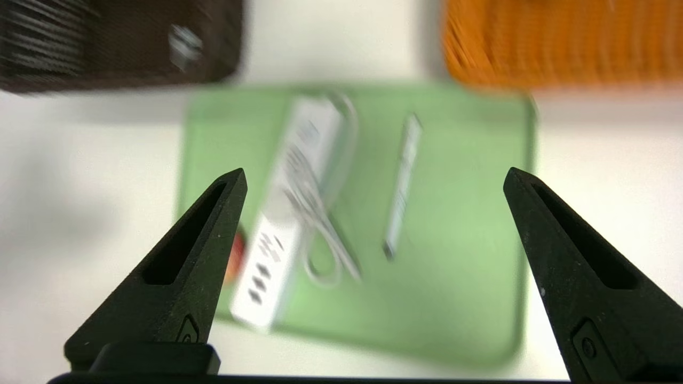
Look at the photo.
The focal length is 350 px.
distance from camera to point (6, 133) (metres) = 0.517
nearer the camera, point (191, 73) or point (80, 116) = point (191, 73)
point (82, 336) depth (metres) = 0.061
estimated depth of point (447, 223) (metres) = 0.335
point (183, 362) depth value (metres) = 0.056
